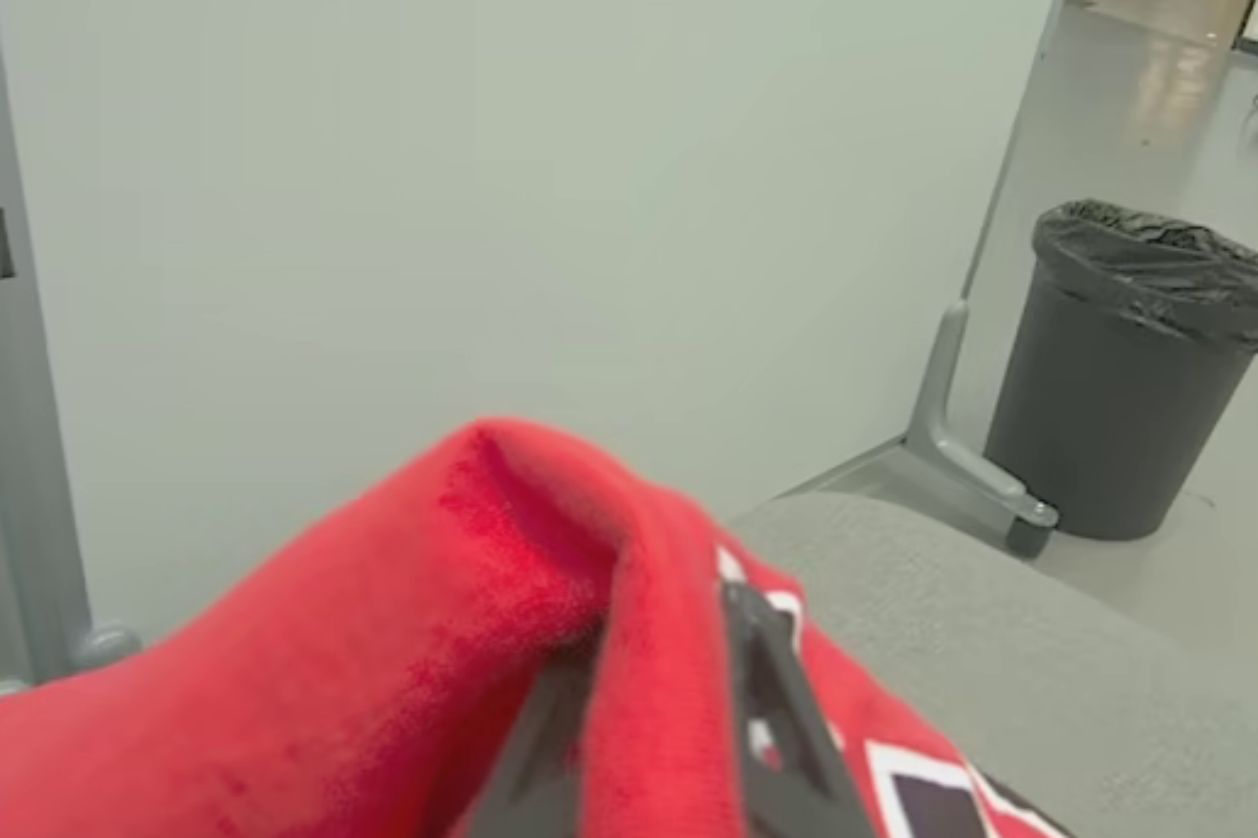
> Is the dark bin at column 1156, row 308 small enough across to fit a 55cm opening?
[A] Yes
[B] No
A
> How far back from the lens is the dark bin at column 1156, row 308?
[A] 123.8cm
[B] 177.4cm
A
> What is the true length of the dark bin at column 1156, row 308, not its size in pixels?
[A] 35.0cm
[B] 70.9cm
A
